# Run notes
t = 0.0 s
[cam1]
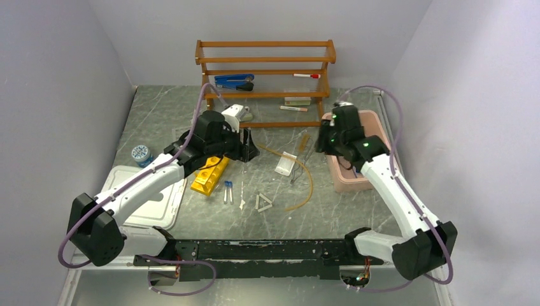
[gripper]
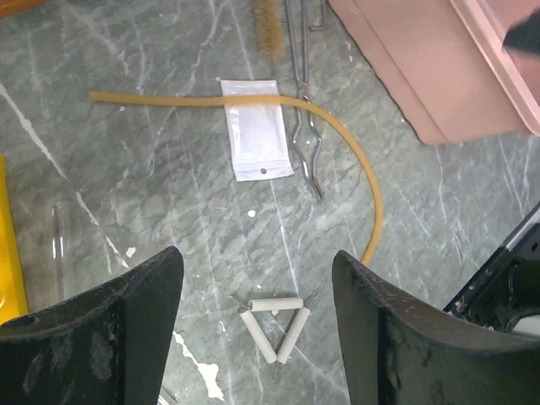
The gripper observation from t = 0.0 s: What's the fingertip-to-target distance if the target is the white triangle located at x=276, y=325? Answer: 22.4 centimeters
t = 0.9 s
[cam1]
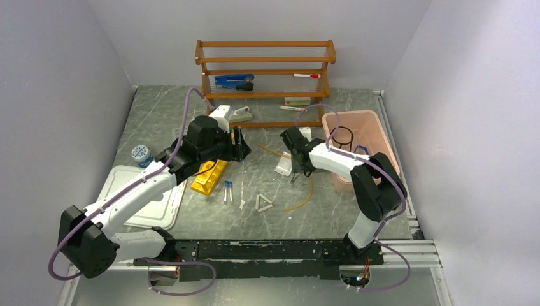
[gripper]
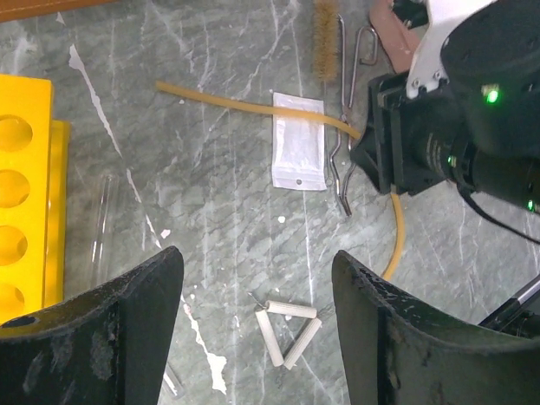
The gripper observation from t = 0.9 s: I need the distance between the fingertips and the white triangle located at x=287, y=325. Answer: 23.3 centimeters
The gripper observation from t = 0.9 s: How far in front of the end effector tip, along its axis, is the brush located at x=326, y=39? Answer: 30.9 centimeters
